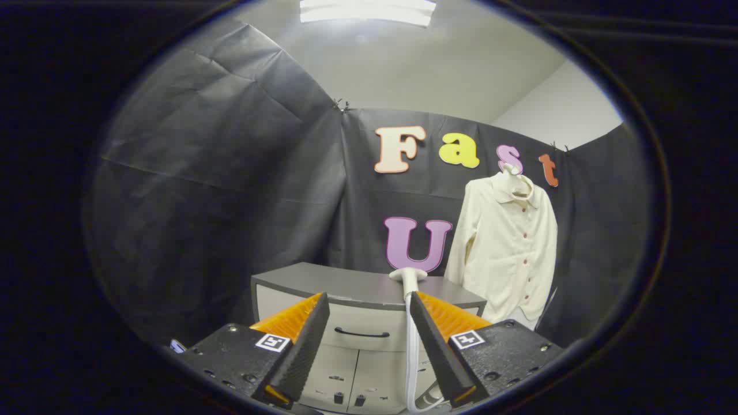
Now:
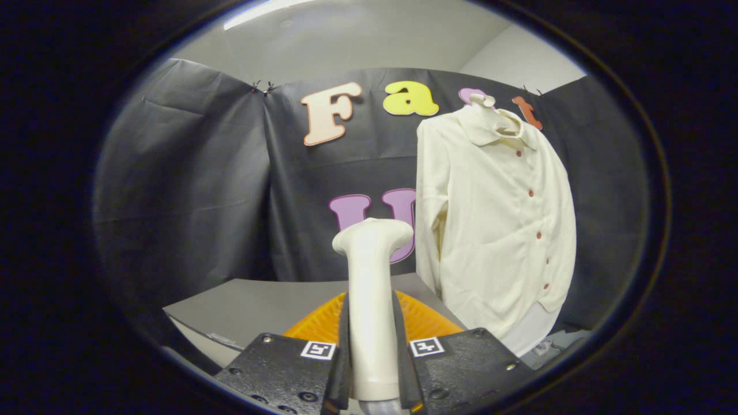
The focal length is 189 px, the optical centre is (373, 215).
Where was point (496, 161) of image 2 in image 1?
[508, 213]
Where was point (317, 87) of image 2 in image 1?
[389, 121]
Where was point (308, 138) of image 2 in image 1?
[378, 166]
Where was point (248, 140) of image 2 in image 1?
[330, 153]
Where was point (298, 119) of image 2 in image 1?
[371, 146]
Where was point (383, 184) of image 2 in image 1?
[428, 214]
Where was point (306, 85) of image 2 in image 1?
[379, 116]
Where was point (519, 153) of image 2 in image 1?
[524, 210]
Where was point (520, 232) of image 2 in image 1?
[513, 257]
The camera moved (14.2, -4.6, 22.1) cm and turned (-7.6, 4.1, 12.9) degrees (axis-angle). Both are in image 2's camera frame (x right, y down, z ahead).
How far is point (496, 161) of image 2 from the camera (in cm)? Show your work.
In image 1: (508, 213)
Lens distortion: too large to triangulate
Depth ~ 30.2 cm
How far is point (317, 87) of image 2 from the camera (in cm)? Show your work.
In image 1: (389, 121)
Lens distortion: too large to triangulate
Depth ~ 67.0 cm
